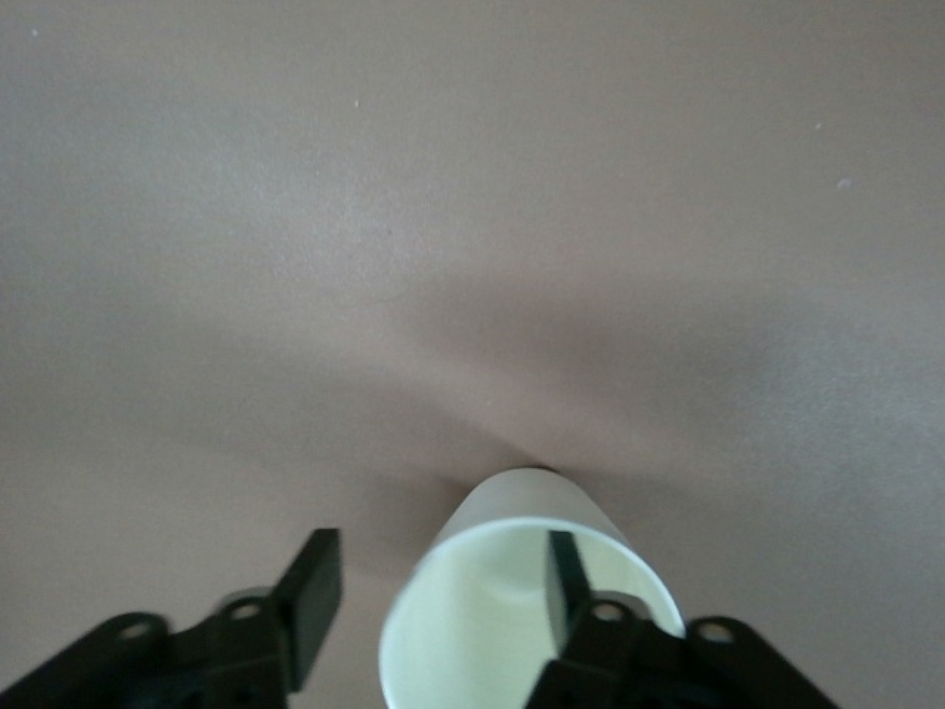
Counting only the direction the gripper points, the cup is ahead of the jaw tips by 0.9 inches.
Centering the tool tip on the cup calls for a sideways translation of 0.3 inches right.
In the gripper's camera frame, the direction toward the cup is down.
